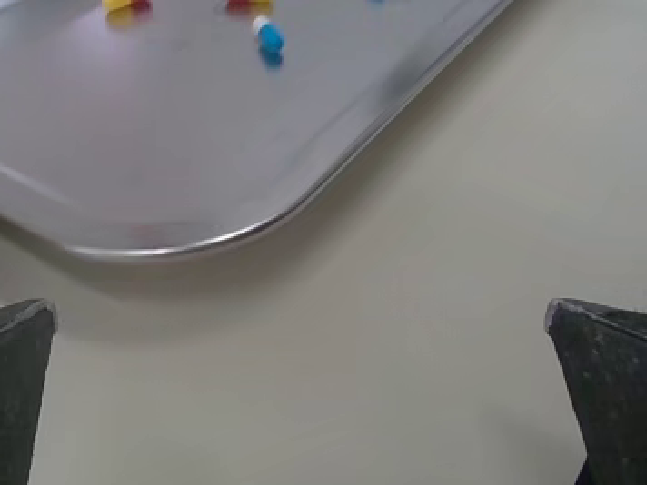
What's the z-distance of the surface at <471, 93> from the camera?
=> Looks like 9.5 in.
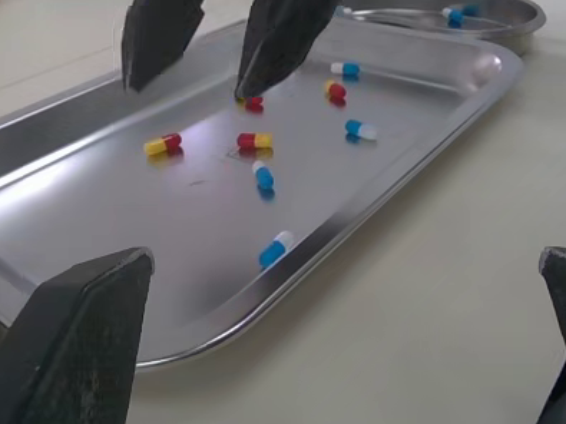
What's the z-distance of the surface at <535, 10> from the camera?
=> Looks like 15.9 in.
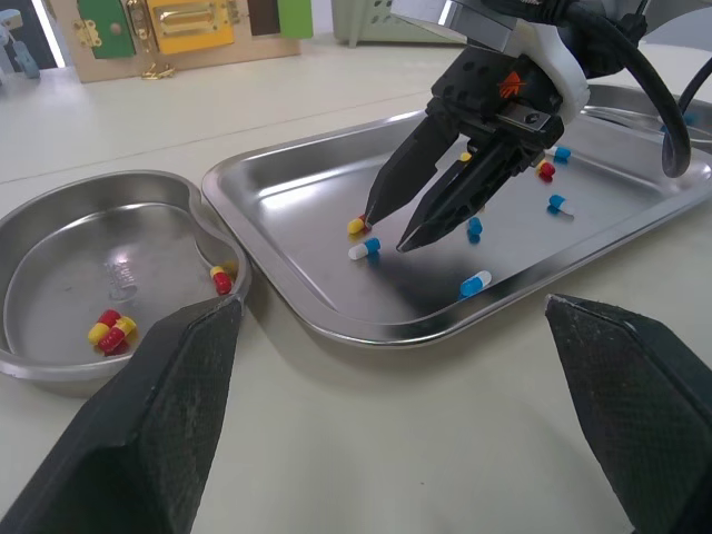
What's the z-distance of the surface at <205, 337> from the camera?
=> Looks like 3.1 in.
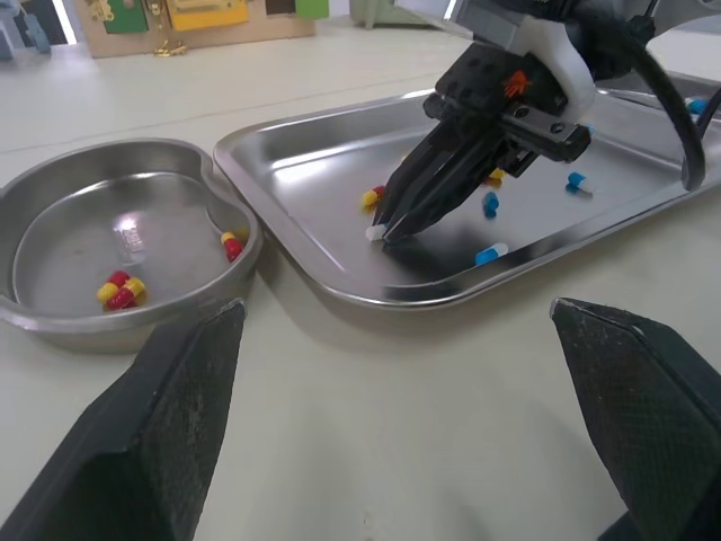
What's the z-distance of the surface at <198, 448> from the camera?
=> Looks like 2.9 in.
